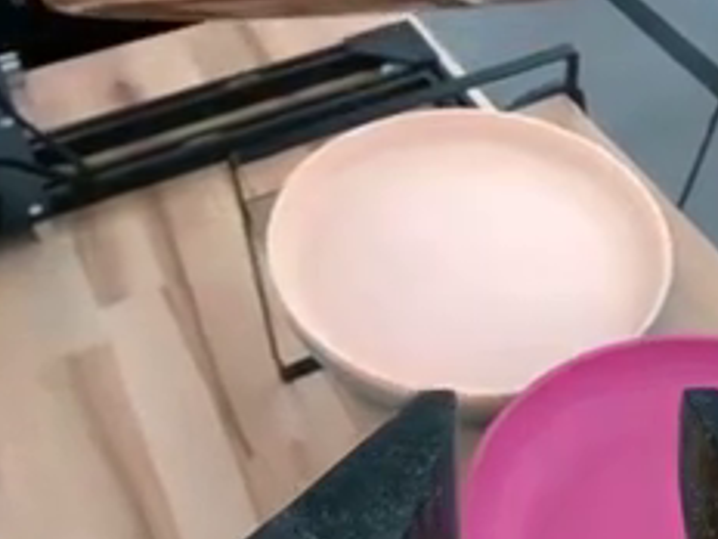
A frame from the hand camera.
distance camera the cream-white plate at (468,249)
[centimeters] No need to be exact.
50
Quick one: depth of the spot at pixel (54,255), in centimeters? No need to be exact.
74
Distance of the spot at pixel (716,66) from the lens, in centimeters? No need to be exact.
221
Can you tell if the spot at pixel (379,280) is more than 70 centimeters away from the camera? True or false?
False
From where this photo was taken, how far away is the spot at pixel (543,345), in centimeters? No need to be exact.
46
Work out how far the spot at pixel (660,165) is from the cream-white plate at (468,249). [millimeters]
1603
